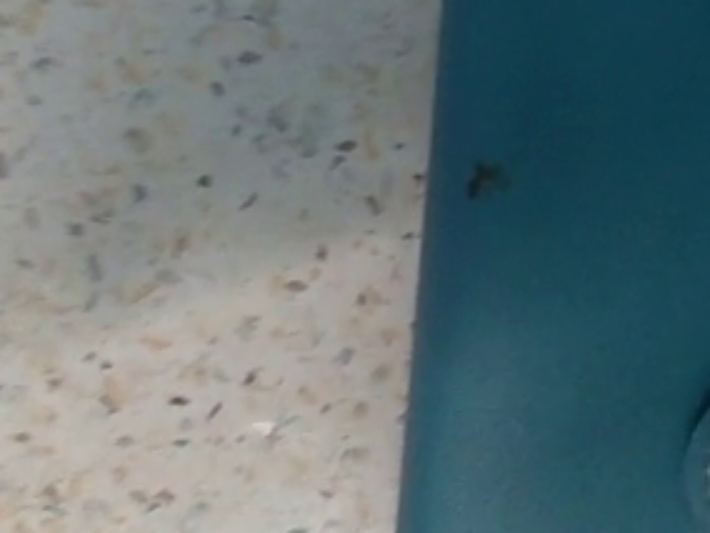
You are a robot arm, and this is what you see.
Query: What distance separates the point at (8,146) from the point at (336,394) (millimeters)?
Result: Around 53 millimetres.
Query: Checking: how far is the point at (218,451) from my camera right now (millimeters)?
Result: Around 136 millimetres.
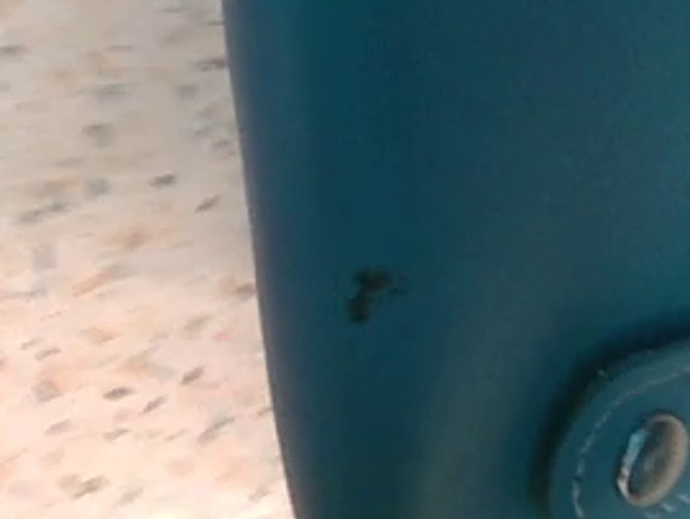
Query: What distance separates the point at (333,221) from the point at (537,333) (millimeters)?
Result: Around 28 millimetres.
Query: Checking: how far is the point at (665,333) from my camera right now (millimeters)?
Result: Around 106 millimetres.
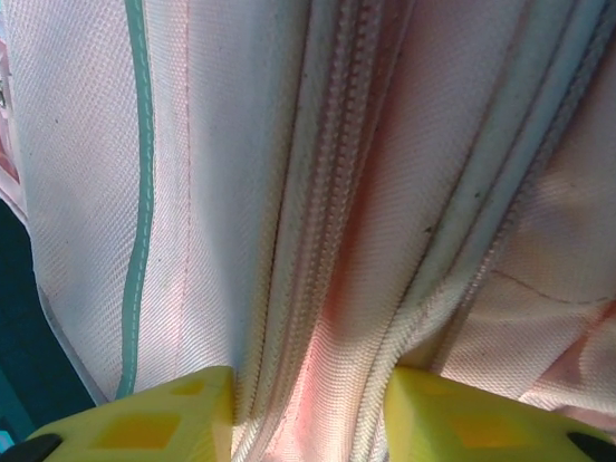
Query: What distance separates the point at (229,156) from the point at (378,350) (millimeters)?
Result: Around 45 millimetres.
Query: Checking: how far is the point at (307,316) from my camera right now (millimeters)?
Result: Around 83 millimetres.
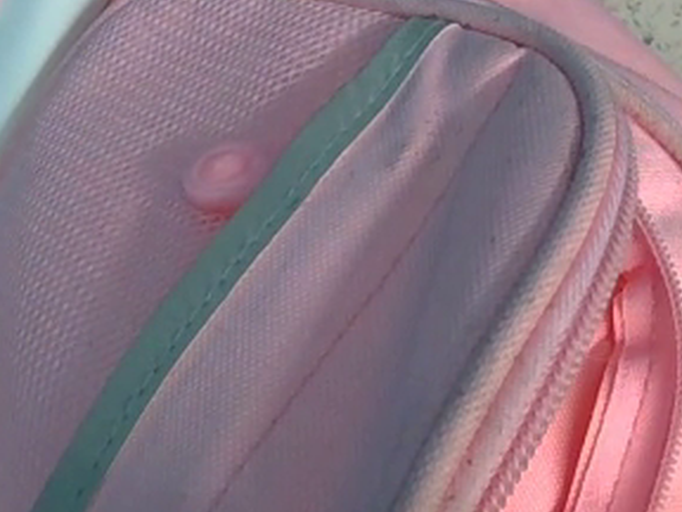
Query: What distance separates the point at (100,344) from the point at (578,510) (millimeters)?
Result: Around 89 millimetres.
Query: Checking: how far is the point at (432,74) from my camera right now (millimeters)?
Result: Around 157 millimetres.
